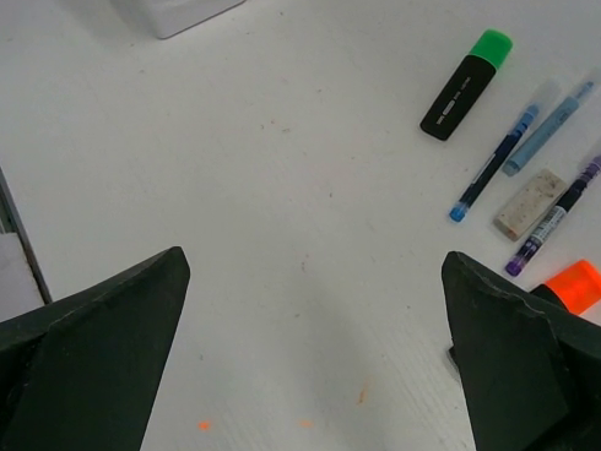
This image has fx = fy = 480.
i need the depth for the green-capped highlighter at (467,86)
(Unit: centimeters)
Roughly 35.2 centimeters.
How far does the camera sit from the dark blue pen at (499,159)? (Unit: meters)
0.333 meters from the camera.
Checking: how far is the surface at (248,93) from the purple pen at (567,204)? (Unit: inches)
10.0 inches
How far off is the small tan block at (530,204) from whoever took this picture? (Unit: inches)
Roughly 12.3 inches from the viewpoint.
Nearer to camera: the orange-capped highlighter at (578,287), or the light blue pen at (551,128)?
The orange-capped highlighter, by the look of it.
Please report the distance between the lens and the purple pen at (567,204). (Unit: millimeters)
I'd estimate 312 millimeters.
